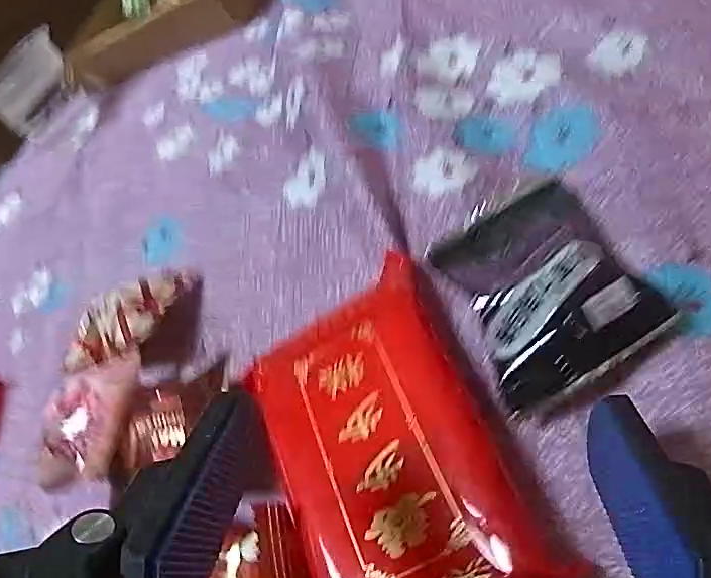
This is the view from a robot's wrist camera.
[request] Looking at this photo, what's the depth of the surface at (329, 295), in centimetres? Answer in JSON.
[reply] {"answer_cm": 19.8}
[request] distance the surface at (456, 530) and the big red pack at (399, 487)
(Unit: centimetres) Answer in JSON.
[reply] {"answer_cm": 1.7}
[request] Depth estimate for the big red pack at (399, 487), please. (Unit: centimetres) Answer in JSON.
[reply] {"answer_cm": 13.6}
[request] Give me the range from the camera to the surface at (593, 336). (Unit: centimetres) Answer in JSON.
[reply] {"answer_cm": 13.5}
